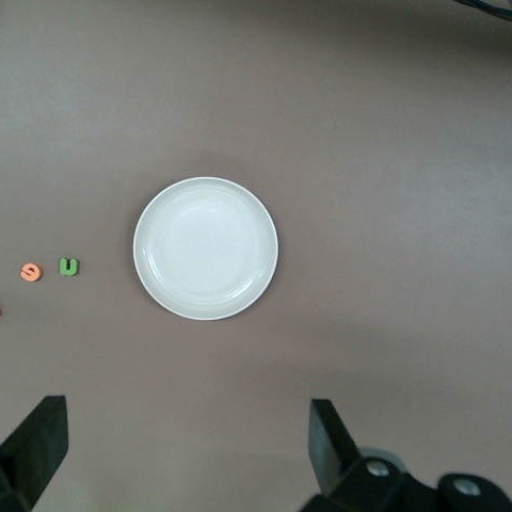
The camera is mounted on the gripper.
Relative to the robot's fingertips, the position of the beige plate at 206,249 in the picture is higher.
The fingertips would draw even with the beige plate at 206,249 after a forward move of 0.43 metres.
